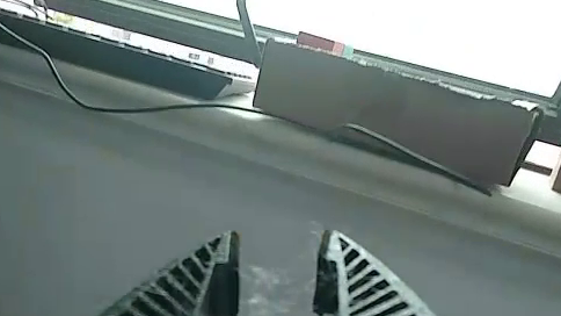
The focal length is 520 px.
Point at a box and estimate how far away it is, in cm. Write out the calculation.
Location: (478, 135)
Opposite edges: (259, 79), (526, 150)
Apparent size = √((526 - 259)² + (150 - 79)²) = 276 px
True size ≈ 18.2 cm
Distance from the camera = focal length · true size / apparent size = 520 · 18.2 / 276 = 34.3 cm
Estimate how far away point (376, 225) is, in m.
0.384
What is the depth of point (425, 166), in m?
0.345
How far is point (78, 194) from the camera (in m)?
0.453
